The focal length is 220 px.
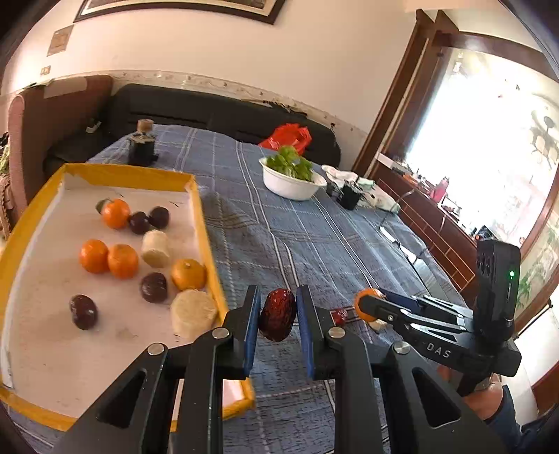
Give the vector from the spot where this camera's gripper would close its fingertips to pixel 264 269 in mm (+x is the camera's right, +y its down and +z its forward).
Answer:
(-17, 9, 137)

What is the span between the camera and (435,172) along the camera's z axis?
125.3cm

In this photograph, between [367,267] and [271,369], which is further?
[367,267]

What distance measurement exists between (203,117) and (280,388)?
1.567 metres

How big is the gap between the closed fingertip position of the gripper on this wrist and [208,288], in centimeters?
8.8

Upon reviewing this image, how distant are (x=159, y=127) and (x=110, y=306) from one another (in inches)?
23.31

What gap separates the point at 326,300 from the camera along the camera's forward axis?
0.256m

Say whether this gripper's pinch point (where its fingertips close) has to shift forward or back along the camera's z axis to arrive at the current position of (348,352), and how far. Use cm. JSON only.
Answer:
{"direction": "back", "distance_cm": 6.5}

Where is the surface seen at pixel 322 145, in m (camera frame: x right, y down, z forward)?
(0.351, -0.708, 1.567)

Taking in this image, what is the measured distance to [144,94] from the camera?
1.063 meters

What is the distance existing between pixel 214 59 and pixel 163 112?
582mm

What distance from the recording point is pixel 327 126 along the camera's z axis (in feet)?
5.533

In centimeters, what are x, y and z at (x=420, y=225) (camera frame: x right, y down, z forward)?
(82.1, -5.9, 104.7)

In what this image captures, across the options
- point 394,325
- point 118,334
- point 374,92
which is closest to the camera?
point 118,334

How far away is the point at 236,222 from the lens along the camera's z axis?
0.313 m

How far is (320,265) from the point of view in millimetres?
316

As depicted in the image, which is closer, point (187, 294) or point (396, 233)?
point (187, 294)

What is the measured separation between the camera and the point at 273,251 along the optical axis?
29.2 centimetres

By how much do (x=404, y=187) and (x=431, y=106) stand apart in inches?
34.75

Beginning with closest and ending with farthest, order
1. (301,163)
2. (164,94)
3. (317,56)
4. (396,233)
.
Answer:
(301,163) < (396,233) < (164,94) < (317,56)

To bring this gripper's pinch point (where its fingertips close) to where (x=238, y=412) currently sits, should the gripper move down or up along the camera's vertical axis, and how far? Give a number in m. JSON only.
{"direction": "down", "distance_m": 0.069}

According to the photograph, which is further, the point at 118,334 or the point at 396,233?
the point at 396,233

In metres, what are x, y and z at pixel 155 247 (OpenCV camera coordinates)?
(-0.124, 0.013, 0.192)

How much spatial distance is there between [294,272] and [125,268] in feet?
0.657

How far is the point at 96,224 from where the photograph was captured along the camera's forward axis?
198mm

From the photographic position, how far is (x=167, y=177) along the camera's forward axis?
0.293 m
